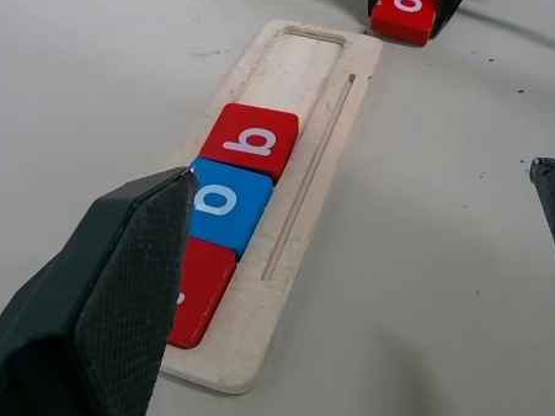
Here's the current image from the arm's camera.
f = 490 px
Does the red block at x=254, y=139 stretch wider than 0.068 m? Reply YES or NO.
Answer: NO
